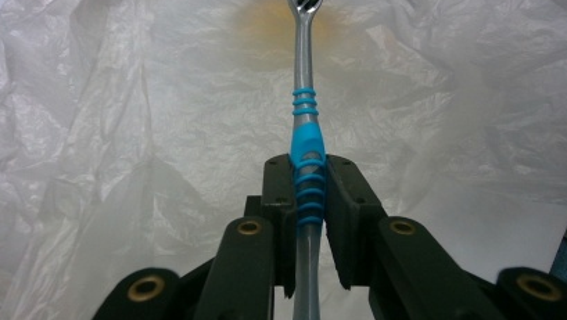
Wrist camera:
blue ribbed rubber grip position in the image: (307, 141)
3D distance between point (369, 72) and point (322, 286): 7.1 inches
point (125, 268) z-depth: 7.1 inches
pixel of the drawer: no drawer in this image
